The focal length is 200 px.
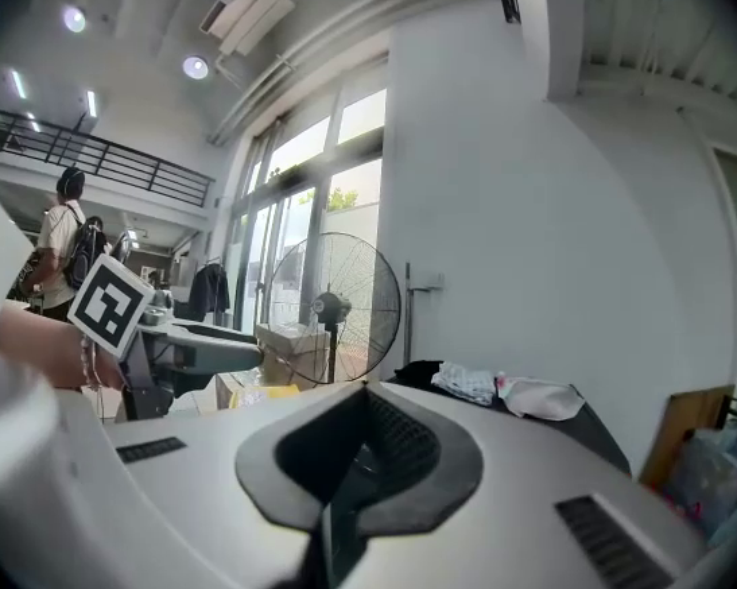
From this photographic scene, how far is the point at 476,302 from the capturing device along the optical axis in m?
0.934

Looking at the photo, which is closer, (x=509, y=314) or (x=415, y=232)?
(x=509, y=314)

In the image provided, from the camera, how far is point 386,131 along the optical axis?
1299 mm

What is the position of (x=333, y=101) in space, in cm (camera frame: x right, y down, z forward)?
(-51.8, -281.2, 224.4)

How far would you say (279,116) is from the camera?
3053 millimetres

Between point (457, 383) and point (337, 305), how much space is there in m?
0.708

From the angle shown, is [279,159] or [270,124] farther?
[270,124]

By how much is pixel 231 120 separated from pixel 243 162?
3.659 feet

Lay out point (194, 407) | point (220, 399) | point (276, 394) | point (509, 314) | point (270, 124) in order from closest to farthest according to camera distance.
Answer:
point (509, 314)
point (276, 394)
point (220, 399)
point (194, 407)
point (270, 124)

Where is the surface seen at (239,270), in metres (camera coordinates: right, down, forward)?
(-2.045, -0.367, 2.887)

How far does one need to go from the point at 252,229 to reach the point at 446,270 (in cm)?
308.2

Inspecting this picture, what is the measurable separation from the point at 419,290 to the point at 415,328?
0.208 metres

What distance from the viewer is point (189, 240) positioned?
4660 mm

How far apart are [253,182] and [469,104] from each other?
3646 millimetres

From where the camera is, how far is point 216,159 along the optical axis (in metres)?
3.826

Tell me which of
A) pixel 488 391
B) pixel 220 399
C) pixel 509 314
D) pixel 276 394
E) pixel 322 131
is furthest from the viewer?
pixel 322 131

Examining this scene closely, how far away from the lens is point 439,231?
1.056 meters

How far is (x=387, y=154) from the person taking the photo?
127.6cm

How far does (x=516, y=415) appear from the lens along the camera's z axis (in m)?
0.381

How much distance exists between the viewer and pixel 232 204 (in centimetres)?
349.1

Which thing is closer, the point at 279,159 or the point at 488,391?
the point at 488,391

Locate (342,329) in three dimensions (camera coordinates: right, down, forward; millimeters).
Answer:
(-148, 204, 1168)

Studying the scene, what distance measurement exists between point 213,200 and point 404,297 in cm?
491.1
